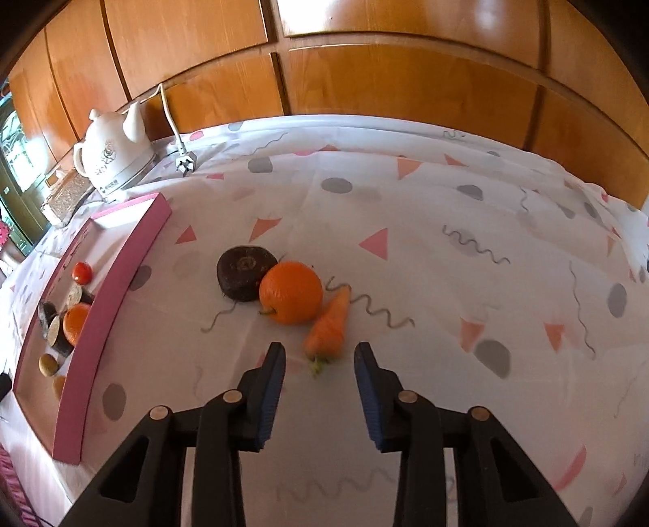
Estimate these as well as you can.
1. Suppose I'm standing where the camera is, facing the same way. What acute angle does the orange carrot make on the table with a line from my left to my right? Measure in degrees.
68 deg
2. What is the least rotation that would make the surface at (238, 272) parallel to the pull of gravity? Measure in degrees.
77 deg
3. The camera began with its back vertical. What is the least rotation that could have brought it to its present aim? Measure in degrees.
51 deg
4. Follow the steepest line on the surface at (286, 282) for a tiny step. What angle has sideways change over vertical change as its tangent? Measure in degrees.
72 deg
